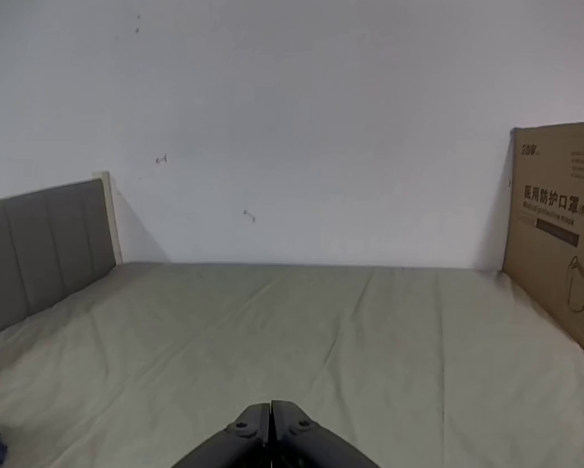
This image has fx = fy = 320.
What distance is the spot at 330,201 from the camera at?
41.4 inches
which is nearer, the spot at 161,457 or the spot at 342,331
the spot at 161,457
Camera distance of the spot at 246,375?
19.9 inches
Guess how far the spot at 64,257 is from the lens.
34.9 inches
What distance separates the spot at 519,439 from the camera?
12.2 inches
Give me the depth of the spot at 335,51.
36.8 inches
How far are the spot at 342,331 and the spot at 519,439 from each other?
15.9 inches
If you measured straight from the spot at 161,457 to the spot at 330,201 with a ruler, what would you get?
34.7 inches
